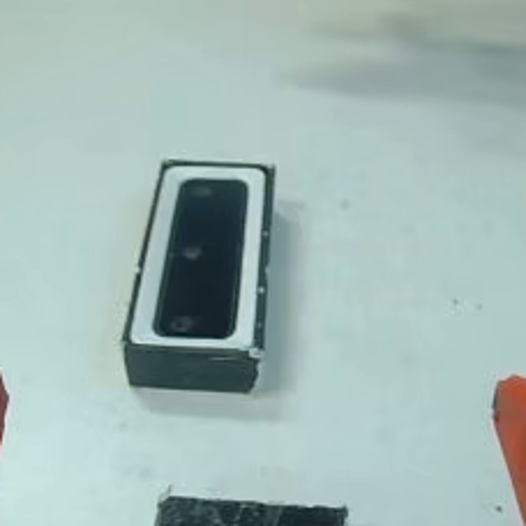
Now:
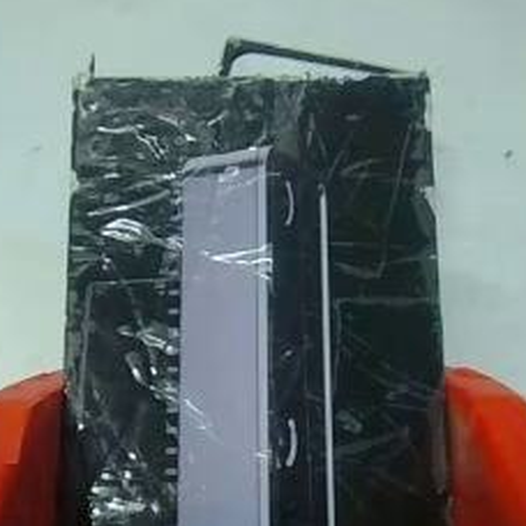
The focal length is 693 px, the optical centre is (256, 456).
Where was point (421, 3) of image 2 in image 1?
[290, 119]
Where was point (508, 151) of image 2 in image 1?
[346, 199]
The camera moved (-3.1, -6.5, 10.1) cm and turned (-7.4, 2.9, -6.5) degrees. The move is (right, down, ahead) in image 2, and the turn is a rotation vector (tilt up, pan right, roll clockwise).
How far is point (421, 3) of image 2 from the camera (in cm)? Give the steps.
In image 1: (290, 119)
Lens distortion: small
Without the rotation = (290, 119) rotated by (7.4, -2.9, 6.5) degrees = (302, 6)
Disparity in x = 302 - 421 = -119 px
Pixels from centre = 302 - 256 = 46 px
Depth = (focal length × move right - pixels from centre × move ahead) / disparity = (693 × (-3.1) - 46 × 10.1) / (-119) = (-2148.3 - 464.6) / (-119) = -2612.9 / (-119) = 22.0 cm
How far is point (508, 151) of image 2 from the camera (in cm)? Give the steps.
In image 1: (346, 199)
Lens distortion: small
Without the rotation = (346, 199) rotated by (7.4, -2.9, 6.5) degrees = (350, 105)
Disparity in x = 350 - 508 = -158 px
Pixels from centre = 350 - 256 = 94 px
Depth = (focal length × move right - pixels from centre × move ahead) / disparity = (693 × (-3.1) - 94 × 10.1) / (-158) = (-2148.3 - 949.4) / (-158) = -3097.7 / (-158) = 19.6 cm
